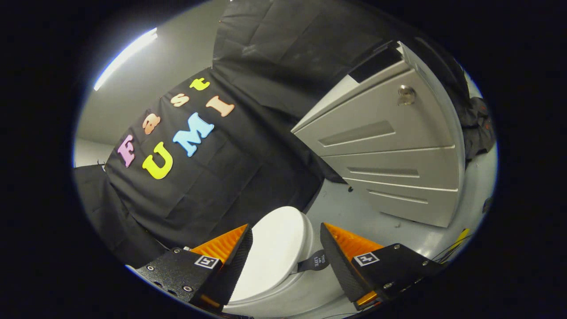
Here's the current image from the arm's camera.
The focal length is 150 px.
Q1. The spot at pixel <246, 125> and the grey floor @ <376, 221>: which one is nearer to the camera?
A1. The grey floor @ <376, 221>

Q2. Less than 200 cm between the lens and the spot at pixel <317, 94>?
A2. Yes

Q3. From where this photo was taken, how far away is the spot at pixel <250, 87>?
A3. 109.9 cm

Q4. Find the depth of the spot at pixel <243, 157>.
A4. 115.5 cm

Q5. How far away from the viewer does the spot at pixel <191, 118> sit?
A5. 111.8 cm

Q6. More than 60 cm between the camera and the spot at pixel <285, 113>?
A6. Yes

